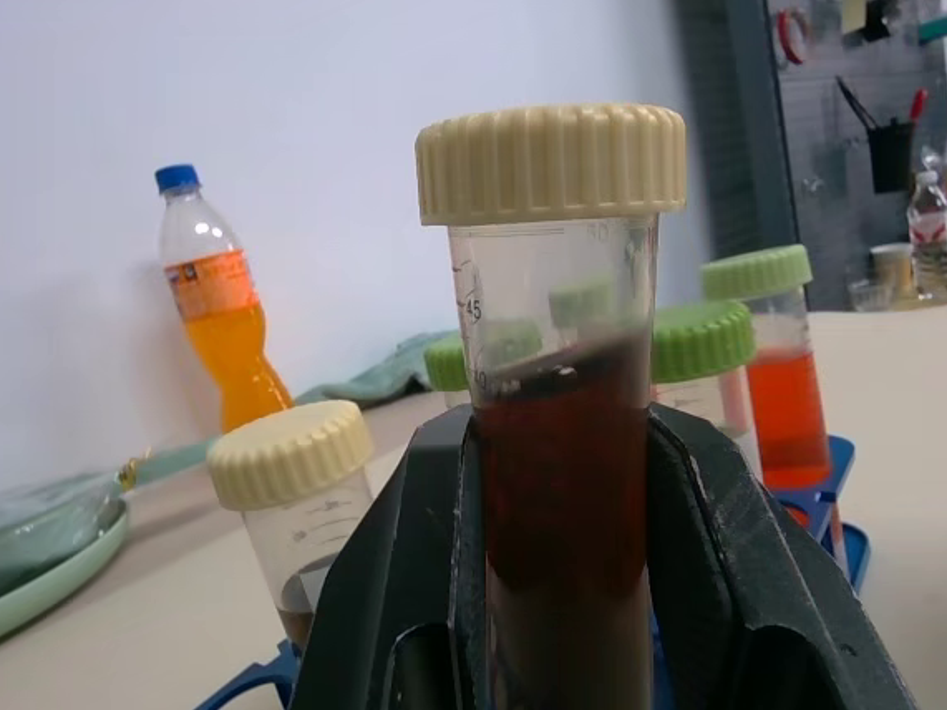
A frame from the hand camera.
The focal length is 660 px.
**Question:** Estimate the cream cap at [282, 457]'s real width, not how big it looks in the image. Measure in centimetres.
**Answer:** Roughly 3.4 cm

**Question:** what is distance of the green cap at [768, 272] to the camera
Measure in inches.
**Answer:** Roughly 8.1 in

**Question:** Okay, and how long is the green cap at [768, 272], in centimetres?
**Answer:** Roughly 3.3 cm

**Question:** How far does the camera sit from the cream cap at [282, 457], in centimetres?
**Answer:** Roughly 13.4 cm

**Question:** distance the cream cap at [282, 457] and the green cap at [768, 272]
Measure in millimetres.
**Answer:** Roughly 155 mm

